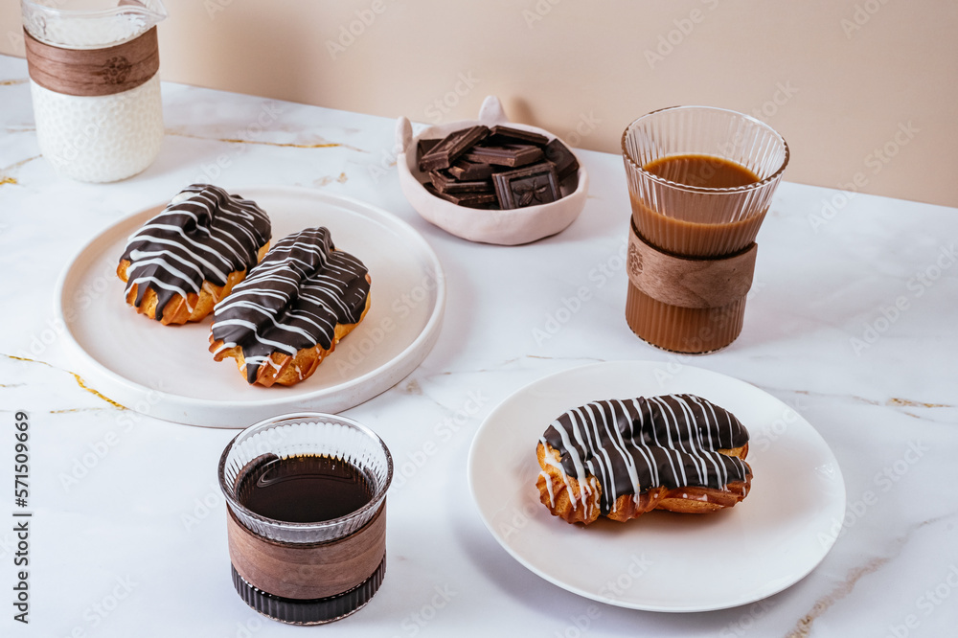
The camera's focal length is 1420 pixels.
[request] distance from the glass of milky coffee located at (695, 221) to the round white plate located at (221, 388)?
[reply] Approx. 27.6 cm.
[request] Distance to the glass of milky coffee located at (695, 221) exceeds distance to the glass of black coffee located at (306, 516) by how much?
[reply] Approx. 11.6 cm.
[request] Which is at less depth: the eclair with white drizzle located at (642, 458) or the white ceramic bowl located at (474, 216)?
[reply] The eclair with white drizzle.
